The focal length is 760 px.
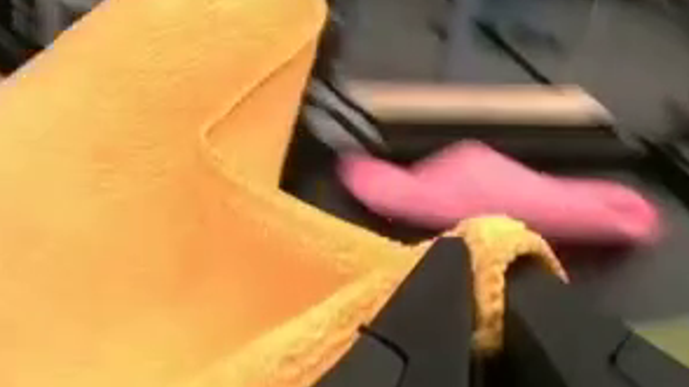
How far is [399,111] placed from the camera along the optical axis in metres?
0.711

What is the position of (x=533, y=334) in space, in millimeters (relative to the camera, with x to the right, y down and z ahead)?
(19, 14, 75)

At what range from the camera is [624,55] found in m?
3.208

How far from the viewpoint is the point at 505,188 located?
1.871 feet

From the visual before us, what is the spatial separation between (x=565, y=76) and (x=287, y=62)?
9.468ft

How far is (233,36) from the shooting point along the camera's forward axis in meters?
0.221

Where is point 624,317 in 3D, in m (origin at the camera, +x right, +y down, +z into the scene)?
(0.183, 0.080, 0.490)

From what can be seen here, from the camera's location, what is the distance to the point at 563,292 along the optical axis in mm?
85

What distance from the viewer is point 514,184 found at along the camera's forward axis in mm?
576

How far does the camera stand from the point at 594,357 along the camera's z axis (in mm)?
69

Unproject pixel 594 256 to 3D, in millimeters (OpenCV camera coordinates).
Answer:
(183, 46, 549)

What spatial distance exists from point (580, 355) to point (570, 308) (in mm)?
11

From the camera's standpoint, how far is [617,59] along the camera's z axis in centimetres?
314.4

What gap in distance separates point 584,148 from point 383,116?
18.9 centimetres

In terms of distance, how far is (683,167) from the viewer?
659 mm
